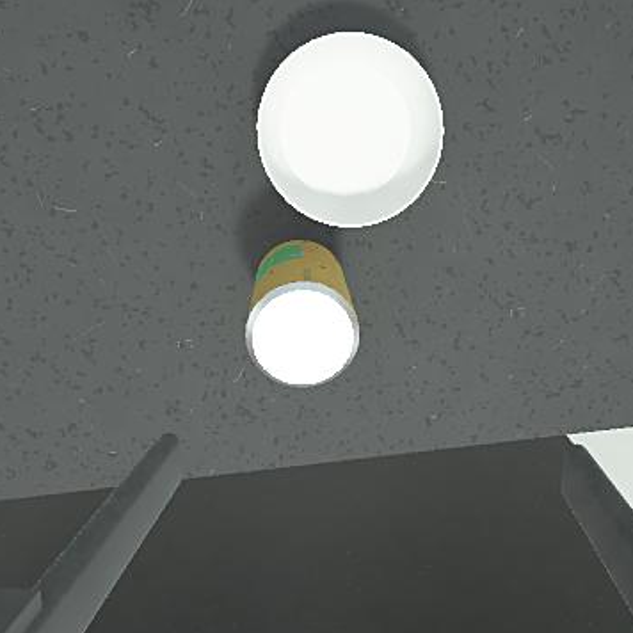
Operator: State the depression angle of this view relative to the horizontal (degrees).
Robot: 71°
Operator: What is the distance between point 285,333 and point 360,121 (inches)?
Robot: 6.8 inches
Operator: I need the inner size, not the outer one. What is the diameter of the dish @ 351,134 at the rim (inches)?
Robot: 4.6 inches
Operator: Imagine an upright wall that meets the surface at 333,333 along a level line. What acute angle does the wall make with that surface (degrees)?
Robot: 90°
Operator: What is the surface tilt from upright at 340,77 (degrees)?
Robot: 90°
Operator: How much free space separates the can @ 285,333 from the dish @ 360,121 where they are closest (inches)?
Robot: 0.9 inches
